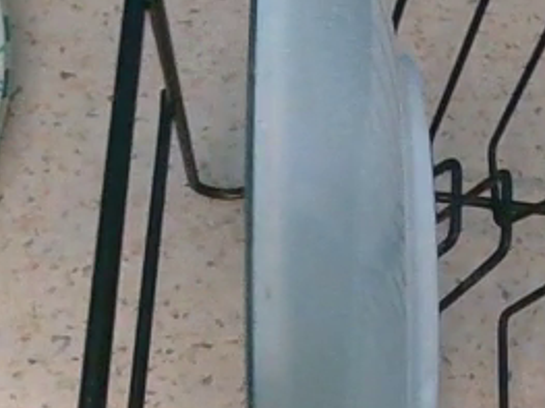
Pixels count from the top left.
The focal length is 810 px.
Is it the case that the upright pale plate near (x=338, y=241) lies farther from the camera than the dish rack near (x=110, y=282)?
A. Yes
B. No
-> B
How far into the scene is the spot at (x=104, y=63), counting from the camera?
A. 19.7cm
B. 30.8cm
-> B
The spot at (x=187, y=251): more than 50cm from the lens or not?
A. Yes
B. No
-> B
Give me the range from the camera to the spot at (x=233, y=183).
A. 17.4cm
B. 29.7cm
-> B
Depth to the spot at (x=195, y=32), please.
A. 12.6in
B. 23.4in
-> A
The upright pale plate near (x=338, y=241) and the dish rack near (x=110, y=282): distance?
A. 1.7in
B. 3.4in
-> B
